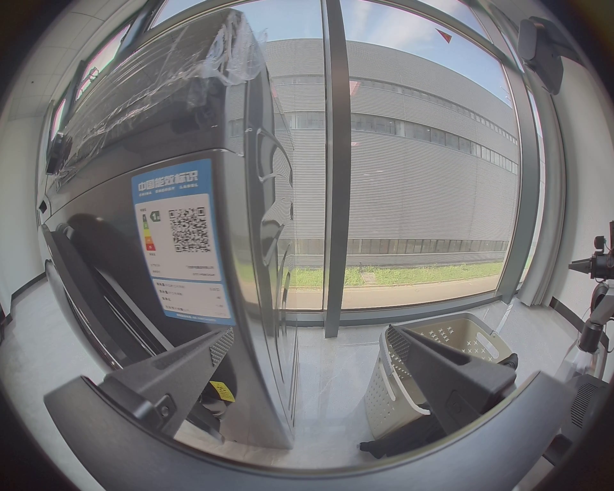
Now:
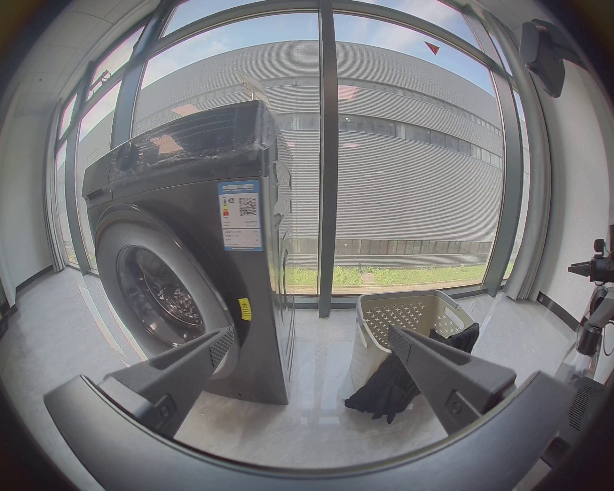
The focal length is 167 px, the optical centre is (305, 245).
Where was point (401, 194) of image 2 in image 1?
[401, 192]
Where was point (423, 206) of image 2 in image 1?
[424, 205]
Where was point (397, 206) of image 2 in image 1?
[397, 205]
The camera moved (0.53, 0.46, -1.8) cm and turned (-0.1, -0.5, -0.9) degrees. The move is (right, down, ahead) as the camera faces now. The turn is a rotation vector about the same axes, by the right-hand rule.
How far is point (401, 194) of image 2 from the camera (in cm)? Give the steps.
Match in image 1: (401, 192)
Lens distortion: too large to triangulate
Estimated depth ≈ 73.7 cm
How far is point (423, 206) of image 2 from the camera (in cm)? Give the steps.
Match in image 1: (424, 205)
Lens distortion: too large to triangulate
Estimated depth ≈ 76.1 cm
